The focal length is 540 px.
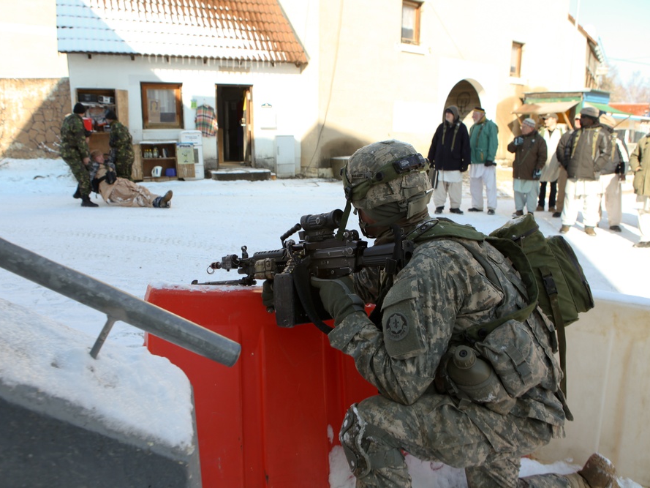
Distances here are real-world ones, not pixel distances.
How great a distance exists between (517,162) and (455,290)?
25.5ft

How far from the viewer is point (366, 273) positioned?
2.63 meters

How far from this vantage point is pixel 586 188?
781 centimetres

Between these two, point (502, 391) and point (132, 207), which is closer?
point (502, 391)

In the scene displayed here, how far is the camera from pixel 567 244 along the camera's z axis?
8.19 feet

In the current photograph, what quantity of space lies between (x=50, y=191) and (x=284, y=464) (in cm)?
1024

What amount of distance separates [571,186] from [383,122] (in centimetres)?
811

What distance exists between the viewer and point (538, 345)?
2.13 metres

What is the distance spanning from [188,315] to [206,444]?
0.56 meters

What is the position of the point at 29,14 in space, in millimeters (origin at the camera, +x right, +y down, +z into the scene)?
(-10312, -7989, 18625)

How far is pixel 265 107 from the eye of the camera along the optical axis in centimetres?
1356

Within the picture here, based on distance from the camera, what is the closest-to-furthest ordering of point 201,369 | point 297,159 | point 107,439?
point 107,439 → point 201,369 → point 297,159

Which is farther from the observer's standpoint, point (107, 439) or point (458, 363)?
point (458, 363)

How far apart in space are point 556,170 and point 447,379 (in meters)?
8.56

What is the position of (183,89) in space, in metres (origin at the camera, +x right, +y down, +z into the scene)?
(-3.39, -3.68, 12.76)

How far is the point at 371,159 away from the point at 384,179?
0.40ft

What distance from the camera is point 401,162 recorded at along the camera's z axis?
228 centimetres

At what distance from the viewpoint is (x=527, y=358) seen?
200cm

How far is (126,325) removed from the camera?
12.8ft

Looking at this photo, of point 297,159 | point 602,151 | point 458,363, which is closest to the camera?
point 458,363

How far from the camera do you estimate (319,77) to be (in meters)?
13.8

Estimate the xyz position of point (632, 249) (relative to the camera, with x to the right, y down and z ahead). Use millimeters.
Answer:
(4168, 69, 7305)

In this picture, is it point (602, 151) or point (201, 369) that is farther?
point (602, 151)
